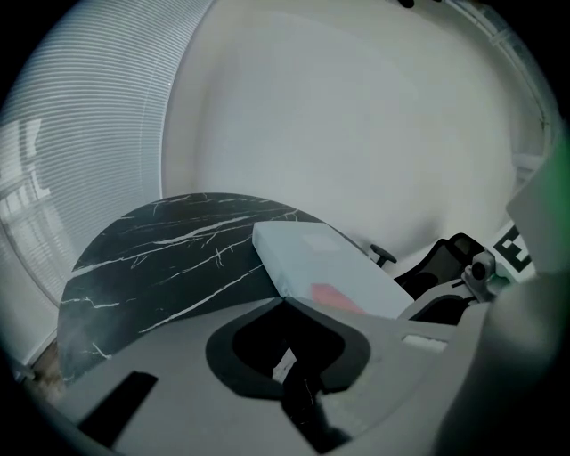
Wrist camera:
**What's the depth of pixel (282,157) in this frame?
A. 31.9 inches
B. 69.9 inches**
A

**What's the depth of pixel (318,149) in this frame?
A. 9.2 inches
B. 28.9 inches
C. 16.3 inches
D. 5.2 inches**
B

**What's the depth of pixel (316,157) in this frame?
A. 58.6 inches
B. 29.8 inches
C. 15.1 inches**
B

**What's the depth of pixel (330,106) in this frame?
A. 7.7 inches
B. 13.6 inches
C. 24.0 inches
D. 42.2 inches**
C

**What's the depth of pixel (363,181) in this frame?
A. 19.4 inches
B. 28.8 inches**
B

**What's the depth of pixel (340,150) in this frame?
A. 27.6 inches
B. 49.1 inches**
A

**What's the straight distance from pixel (330,106) over to pixel (340,150)?
A. 10.9 inches
B. 16.0 inches**
A

